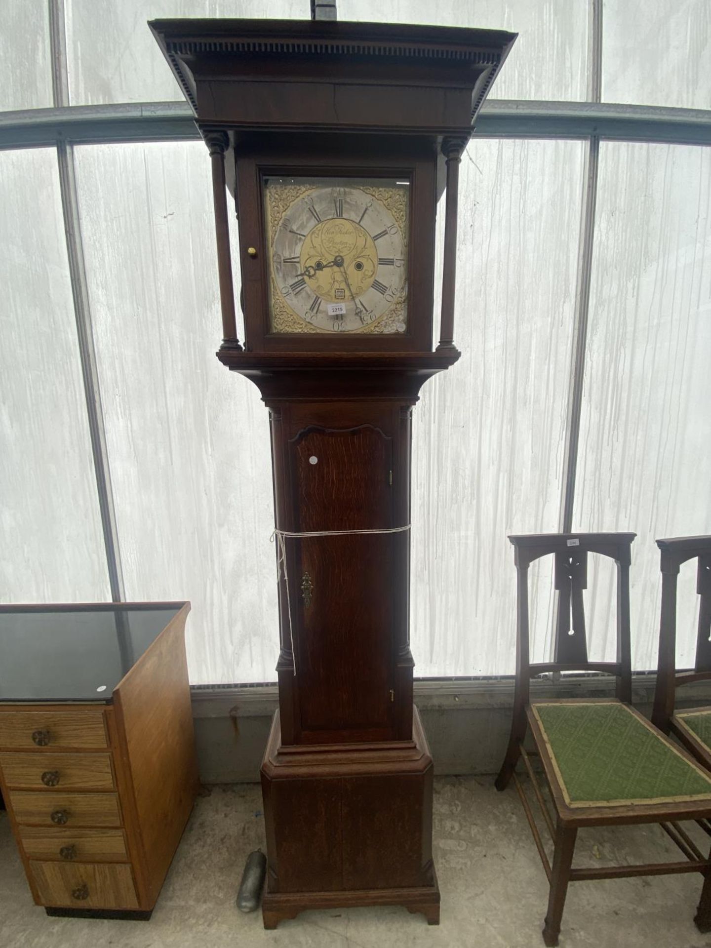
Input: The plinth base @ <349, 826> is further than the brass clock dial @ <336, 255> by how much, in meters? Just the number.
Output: 0.21
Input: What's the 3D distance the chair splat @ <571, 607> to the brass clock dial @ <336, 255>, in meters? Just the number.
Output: 1.27
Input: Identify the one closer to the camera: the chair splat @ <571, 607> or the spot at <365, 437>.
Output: spot at <365, 437>
